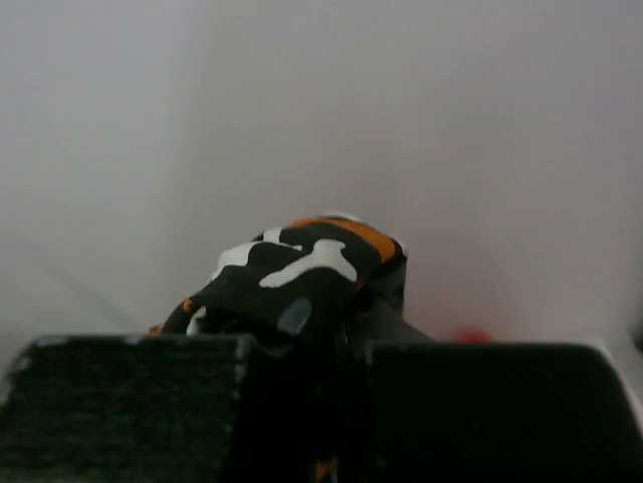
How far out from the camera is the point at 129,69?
0.892 ft

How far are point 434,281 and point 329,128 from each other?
0.709ft

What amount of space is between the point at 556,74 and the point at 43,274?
0.500 meters

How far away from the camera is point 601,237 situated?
0.395 meters

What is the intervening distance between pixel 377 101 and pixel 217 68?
0.117m

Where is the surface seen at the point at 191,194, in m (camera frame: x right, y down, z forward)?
(-0.118, -0.043, 0.344)

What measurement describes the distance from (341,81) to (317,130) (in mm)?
42

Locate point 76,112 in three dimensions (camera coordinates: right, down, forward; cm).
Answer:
(-18.7, -9.9, 29.1)

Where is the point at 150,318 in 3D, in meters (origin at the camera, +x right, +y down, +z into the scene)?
(-0.207, 0.087, 0.459)

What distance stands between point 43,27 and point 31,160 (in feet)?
0.366

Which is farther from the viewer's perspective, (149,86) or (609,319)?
(609,319)

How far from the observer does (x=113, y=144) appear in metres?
0.308

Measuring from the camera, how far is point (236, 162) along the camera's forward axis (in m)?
0.323

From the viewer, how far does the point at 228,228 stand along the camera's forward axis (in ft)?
1.217

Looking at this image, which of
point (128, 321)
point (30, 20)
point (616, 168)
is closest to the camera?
point (30, 20)

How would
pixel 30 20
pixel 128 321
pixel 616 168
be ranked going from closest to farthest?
pixel 30 20
pixel 616 168
pixel 128 321

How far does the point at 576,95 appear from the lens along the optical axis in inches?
11.55

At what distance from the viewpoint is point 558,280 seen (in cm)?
43.7

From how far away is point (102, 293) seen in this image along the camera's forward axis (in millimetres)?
427

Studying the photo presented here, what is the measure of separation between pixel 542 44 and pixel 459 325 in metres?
0.328

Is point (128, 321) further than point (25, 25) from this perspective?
Yes

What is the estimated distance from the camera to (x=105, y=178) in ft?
1.079
